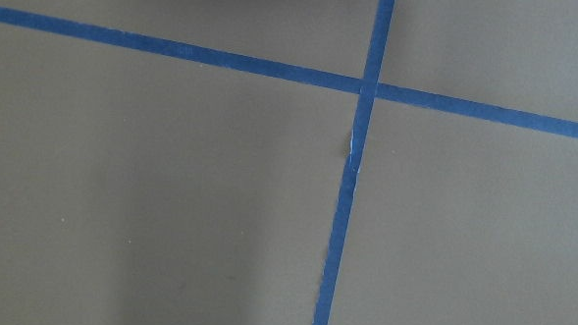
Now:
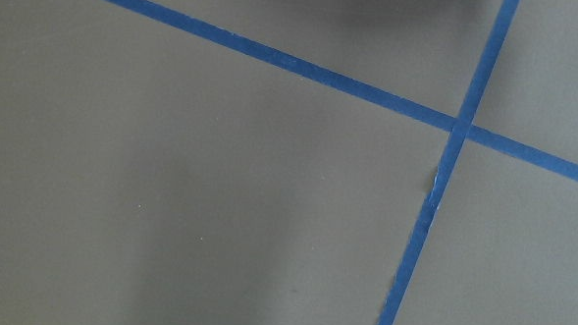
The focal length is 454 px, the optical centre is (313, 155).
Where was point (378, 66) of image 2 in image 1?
[275, 40]
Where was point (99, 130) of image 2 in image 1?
[9, 150]
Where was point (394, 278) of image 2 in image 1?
[328, 248]
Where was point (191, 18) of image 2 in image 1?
[80, 23]
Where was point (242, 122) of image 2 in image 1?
[150, 118]
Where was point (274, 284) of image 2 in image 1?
[210, 274]
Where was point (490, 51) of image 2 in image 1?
[384, 6]
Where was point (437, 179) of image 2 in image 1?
[353, 143]
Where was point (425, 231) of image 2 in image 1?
[350, 196]
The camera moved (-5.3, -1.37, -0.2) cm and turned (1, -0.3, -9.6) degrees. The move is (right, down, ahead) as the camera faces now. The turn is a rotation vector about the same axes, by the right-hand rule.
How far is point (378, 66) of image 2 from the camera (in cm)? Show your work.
Same point in image 1: (275, 40)
Lens distortion: small
Without the rotation = (275, 40) rotated by (-1, 0.3, 9.6) degrees = (296, 44)
Shift in x = 296 - 378 = -82 px
Pixels from centre = 296 - 313 = -17 px
Depth = (focal length * move right - pixels from centre * move ahead) / shift = (454 * (-5.3) - (-17) * (-0.2)) / (-82) = (-2406.2 - 3.4) / (-82) = -2409.6 / (-82) = 29.4 cm
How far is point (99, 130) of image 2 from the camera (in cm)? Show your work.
Same point in image 1: (9, 150)
Lens distortion: small
Without the rotation = (9, 150) rotated by (-1, 0.3, 9.6) degrees = (17, 108)
Shift in x = 17 - 99 = -82 px
Pixels from centre = 17 - 313 = -296 px
Depth = (focal length * move right - pixels from centre * move ahead) / shift = (454 * (-5.3) - (-296) * (-0.2)) / (-82) = (-2406.2 - 59.2) / (-82) = -2465.4 / (-82) = 30.1 cm
